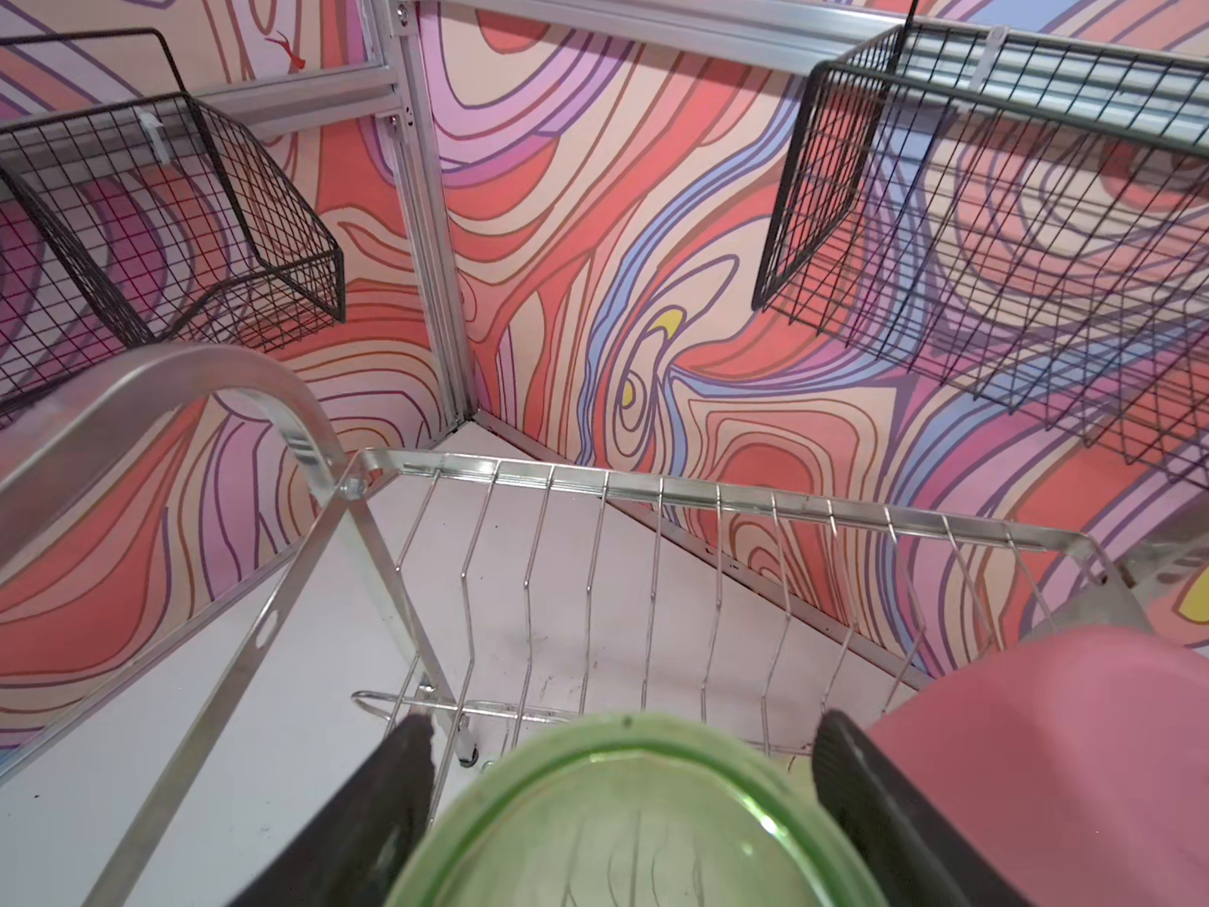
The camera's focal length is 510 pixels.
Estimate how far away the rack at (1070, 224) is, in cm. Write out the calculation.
True size ≈ 21.4 cm
Opposite edges: (1054, 425), (1113, 48)
Size in pixels = sqrt((1113 - 1054)^2 + (425 - 48)^2) = 382 px
Depth = focal length * true size / size in pixels = 510 * 21.4 / 382 = 28.6 cm
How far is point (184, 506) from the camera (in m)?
0.503
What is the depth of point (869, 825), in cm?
7.4
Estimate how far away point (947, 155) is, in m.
0.310
